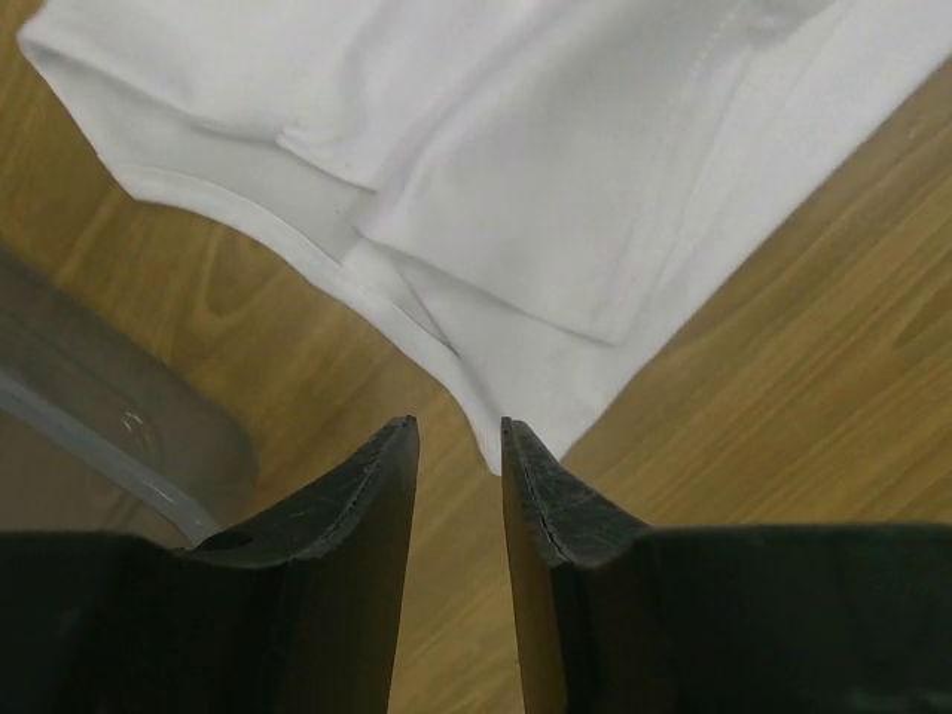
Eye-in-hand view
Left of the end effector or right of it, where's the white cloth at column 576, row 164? Right
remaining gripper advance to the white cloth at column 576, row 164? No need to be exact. 10 cm
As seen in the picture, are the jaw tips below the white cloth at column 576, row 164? Yes
